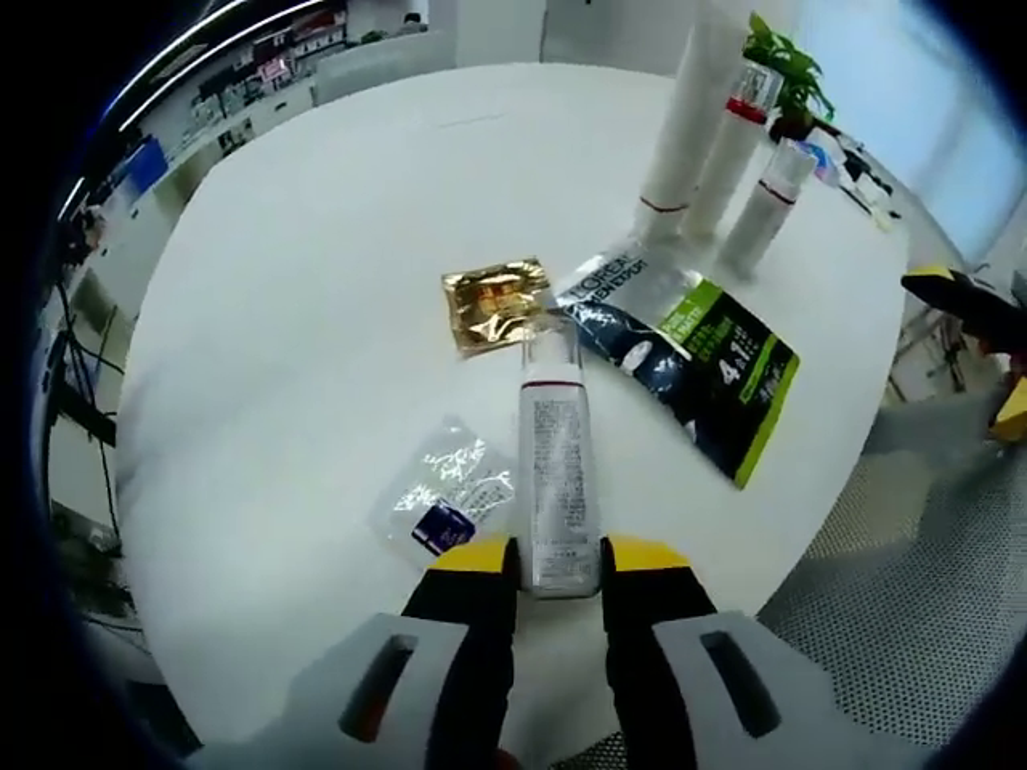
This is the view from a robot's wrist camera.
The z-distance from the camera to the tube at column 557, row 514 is 11 centimeters.
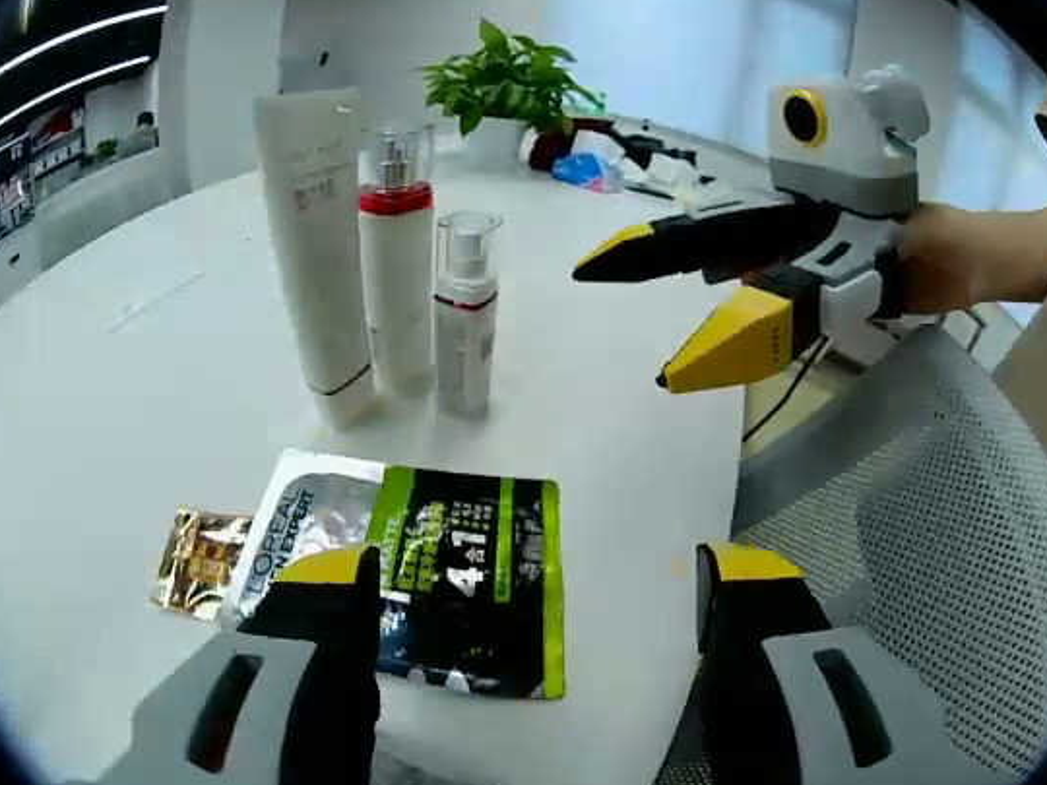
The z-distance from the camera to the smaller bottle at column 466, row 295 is 20 centimeters.
